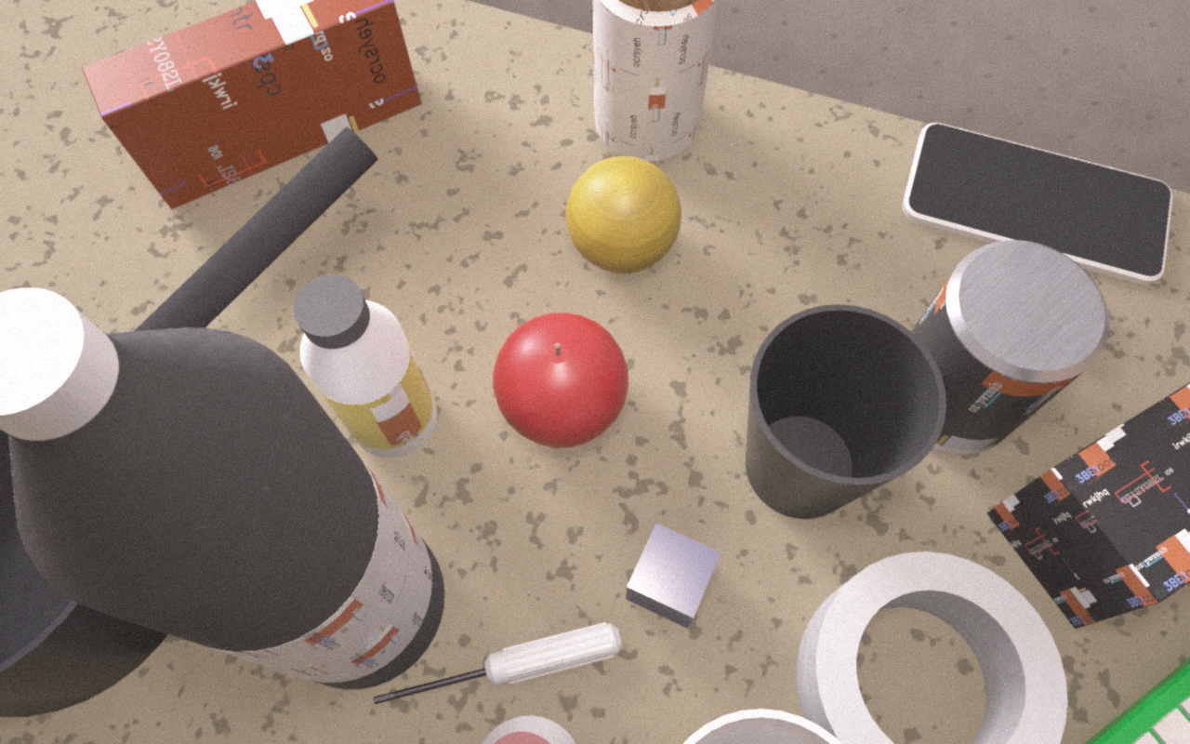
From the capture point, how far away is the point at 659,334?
544 millimetres

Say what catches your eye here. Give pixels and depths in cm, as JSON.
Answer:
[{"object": "cube", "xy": [671, 575], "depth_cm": 45.4}, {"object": "screwdriver", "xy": [534, 658], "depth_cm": 45.6}]

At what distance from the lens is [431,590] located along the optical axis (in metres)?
0.448

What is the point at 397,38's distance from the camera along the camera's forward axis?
55.4 cm

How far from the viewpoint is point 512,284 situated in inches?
21.98

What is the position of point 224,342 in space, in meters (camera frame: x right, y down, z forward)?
(-0.107, -0.008, 0.269)

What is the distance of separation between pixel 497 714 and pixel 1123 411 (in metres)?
0.380

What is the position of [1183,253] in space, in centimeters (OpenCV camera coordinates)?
(35.6, -7.2, 56.3)

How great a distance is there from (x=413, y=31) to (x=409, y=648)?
0.415 metres

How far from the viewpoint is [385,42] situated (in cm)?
55.2

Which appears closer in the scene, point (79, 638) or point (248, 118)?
point (79, 638)

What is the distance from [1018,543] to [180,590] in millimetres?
408

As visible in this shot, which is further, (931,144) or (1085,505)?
(931,144)

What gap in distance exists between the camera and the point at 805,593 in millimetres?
484

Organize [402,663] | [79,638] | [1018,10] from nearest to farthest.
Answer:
1. [79,638]
2. [402,663]
3. [1018,10]

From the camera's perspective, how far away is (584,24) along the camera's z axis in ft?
3.353

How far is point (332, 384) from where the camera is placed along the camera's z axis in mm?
425

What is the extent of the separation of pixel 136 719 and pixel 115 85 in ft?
1.095
